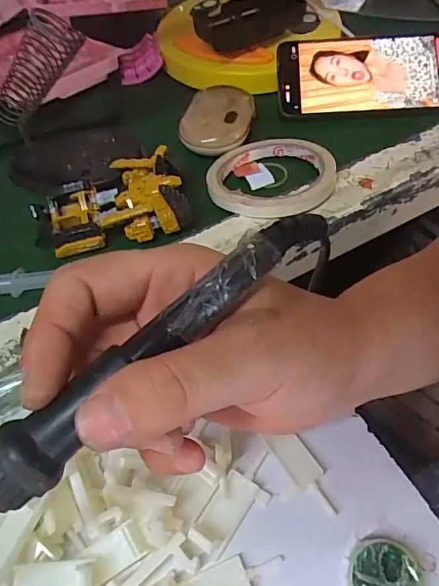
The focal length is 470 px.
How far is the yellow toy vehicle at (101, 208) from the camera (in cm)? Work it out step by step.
Edges: (41, 230), (182, 184)
Physical size ≈ 11.1 cm
Size in pixels = √((182 - 41)² + (230 - 184)²) = 148 px
Depth = focal length × physical size / size in pixels = 470 × 11.1 / 148 = 35.2 cm
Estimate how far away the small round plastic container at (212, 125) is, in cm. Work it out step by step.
Edges: (179, 121), (252, 121)
Physical size ≈ 6.4 cm
Size in pixels = 252 - 179 = 73 px
Depth = focal length × physical size / size in pixels = 470 × 6.4 / 73 = 41.2 cm
